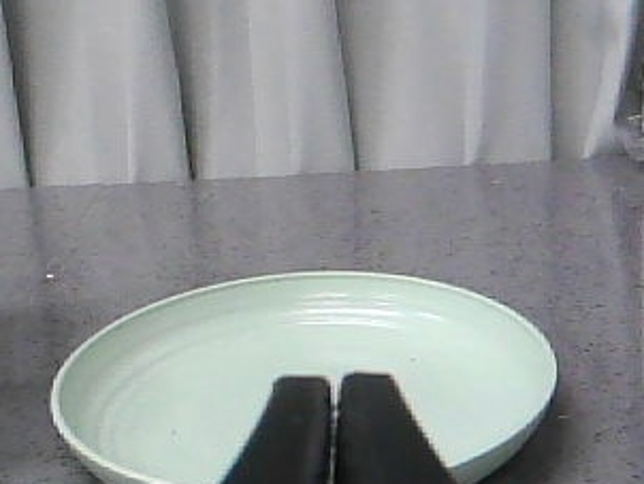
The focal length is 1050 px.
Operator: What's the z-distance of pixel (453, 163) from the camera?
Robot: 0.823 m
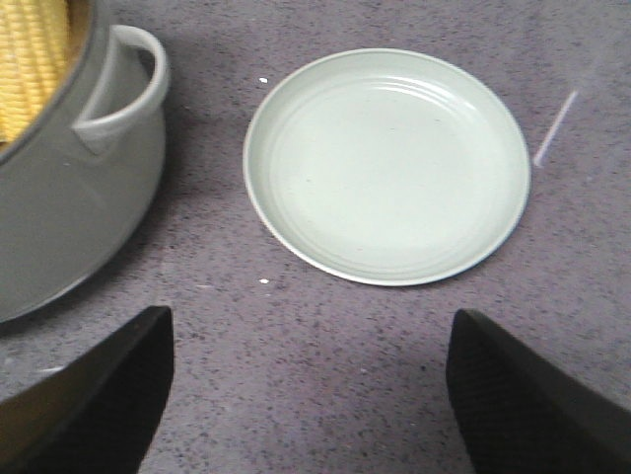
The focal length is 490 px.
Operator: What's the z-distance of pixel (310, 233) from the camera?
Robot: 0.335 m
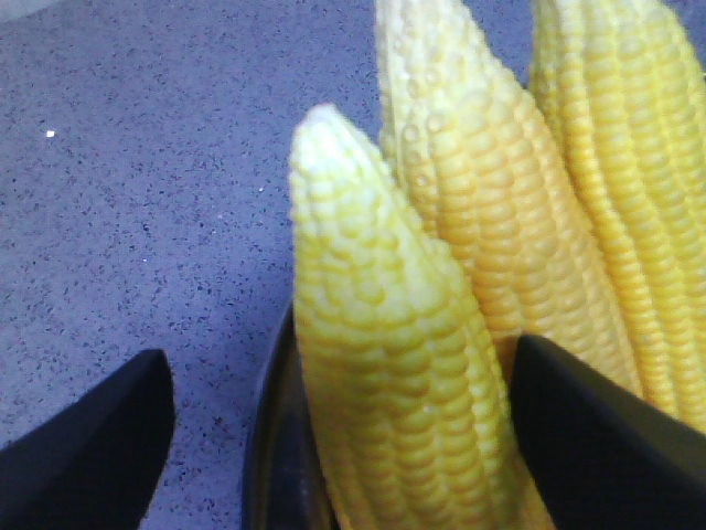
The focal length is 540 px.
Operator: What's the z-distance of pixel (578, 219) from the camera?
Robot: 0.132 m
